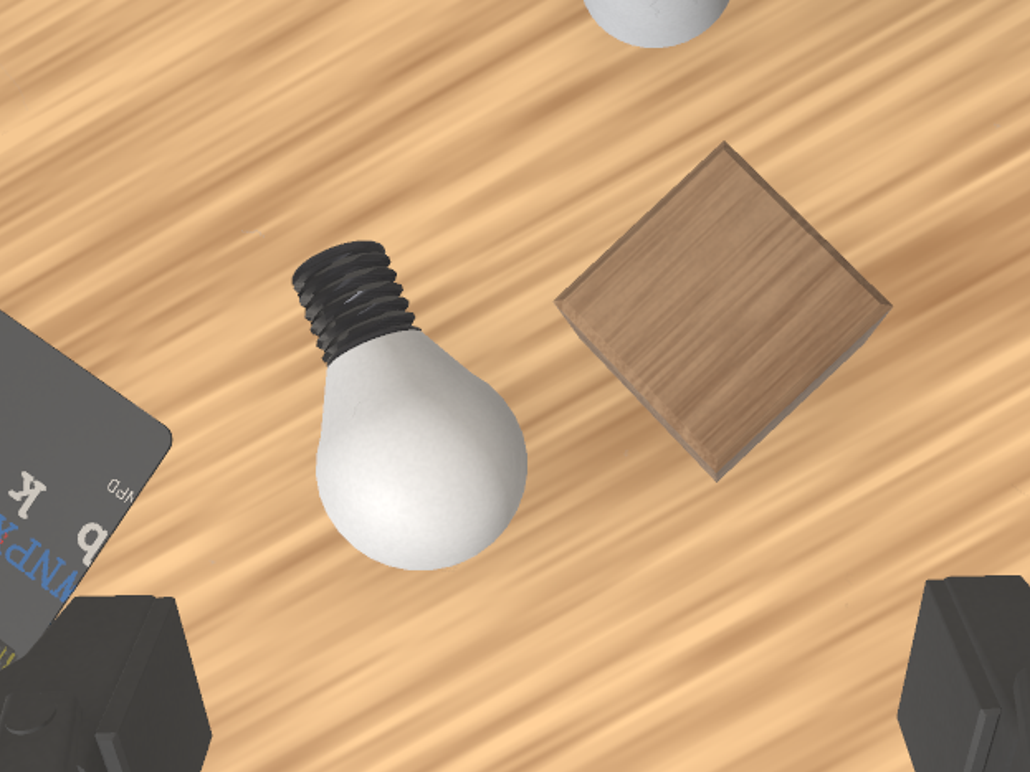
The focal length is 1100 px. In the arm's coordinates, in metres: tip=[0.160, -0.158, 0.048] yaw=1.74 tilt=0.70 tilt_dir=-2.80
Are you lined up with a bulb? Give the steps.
Bulb: at (404, 422)
Where the gripper would land, going straight down: (607, 618)
Error right in the picture ≈ -0.026 m
Error up in the picture ≈ 0.031 m
Picture right, in the arm's axes = (cos(yaw), sin(yaw)) = (cos(1.74), sin(1.74)) = (-0.168, 0.986)
Picture up, in the arm's axes = (-sin(yaw), cos(yaw)) = (-0.986, -0.168)
Move = error right * picture right + error up * picture up = -0.026 * (-0.168, 0.986) + 0.031 * (-0.986, -0.168) = (-0.026, -0.031) m
Goal = tip + move = (0.160, -0.158) + (-0.026, -0.031) = (0.134, -0.189) m
Distance to move = sqrt((-0.026)^2 + (-0.031)^2) = 0.040 m
Lined up (within 0.02 m)? 0.040 >= 0.02, so no
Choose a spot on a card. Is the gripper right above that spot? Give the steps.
Card: at (5, 468)
Where the gripper would land, going straight down: (607, 618)
Error right in the picture ≈ -0.111 m
Error up in the picture ≈ 0.028 m
Picture right, in the arm's axes = (cos(yaw), sin(yaw)) = (cos(1.74), sin(1.74)) = (-0.168, 0.986)
Picture up, in the arm's axes = (-sin(yaw), cos(yaw)) = (-0.986, -0.168)
Move = error right * picture right + error up * picture up = -0.111 * (-0.168, 0.986) + 0.028 * (-0.986, -0.168) = (-0.009, -0.114) m
Goal = tip + move = (0.160, -0.158) + (-0.009, -0.114) = (0.151, -0.272) m
Distance to move = sqrt((-0.009)^2 + (-0.114)^2) = 0.114 m
Lined up (within 0.02 m)? 0.114 >= 0.02, so no
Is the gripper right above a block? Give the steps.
Block: at (721, 309)
Where the gripper would land, going straight down: (607, 618)
Error right in the picture ≈ 0.021 m
Error up in the picture ≈ 0.046 m
Picture right, in the arm's axes = (cos(yaw), sin(yaw)) = (cos(1.74), sin(1.74)) = (-0.168, 0.986)
Picture up, in the arm's axes = (-sin(yaw), cos(yaw)) = (-0.986, -0.168)
Move = error right * picture right + error up * picture up = 0.021 * (-0.168, 0.986) + 0.046 * (-0.986, -0.168) = (-0.049, 0.013) m
Goal = tip + move = (0.160, -0.158) + (-0.049, 0.013) = (0.111, -0.145) m
Distance to move = sqrt((-0.049)^2 + 0.013^2) = 0.051 m
Lined up (within 0.02 m)? 0.051 >= 0.02, so no
